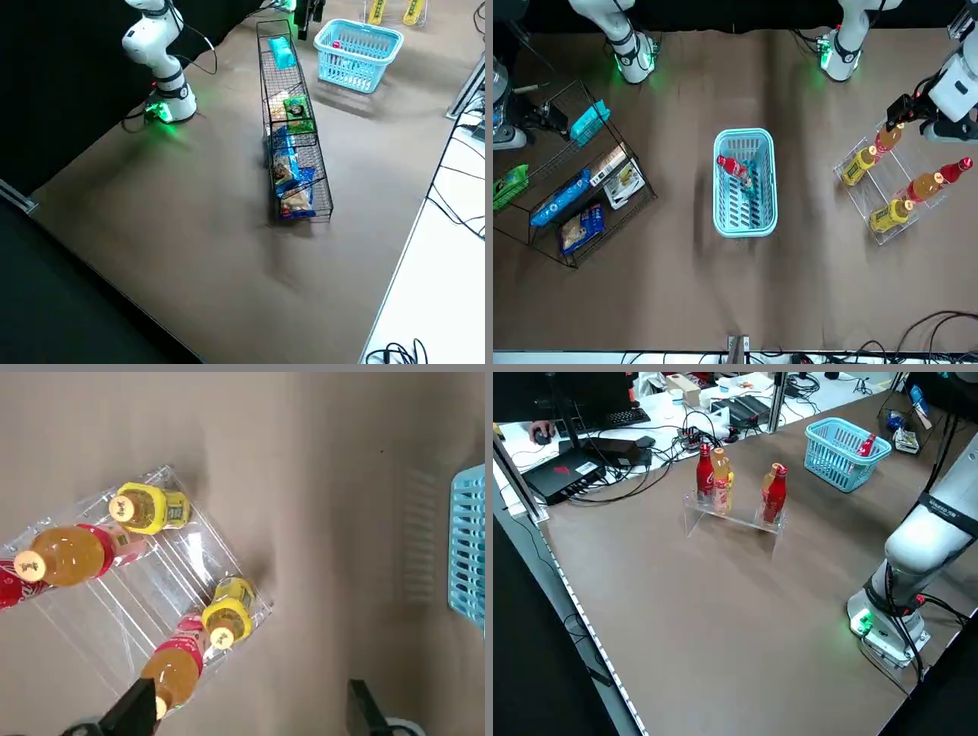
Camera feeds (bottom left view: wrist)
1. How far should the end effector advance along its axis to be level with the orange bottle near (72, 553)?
18.1 centimeters.
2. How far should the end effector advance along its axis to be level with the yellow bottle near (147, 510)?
24.5 centimeters.
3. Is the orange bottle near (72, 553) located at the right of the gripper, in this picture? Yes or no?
No.
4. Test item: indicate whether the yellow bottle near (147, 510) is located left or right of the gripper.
Left.
